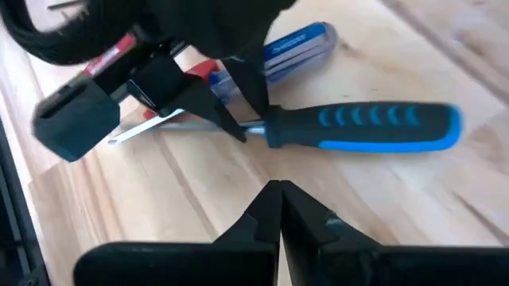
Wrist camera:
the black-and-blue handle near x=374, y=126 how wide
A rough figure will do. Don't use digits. three centimetres
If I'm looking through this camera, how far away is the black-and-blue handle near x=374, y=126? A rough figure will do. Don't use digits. sixteen centimetres
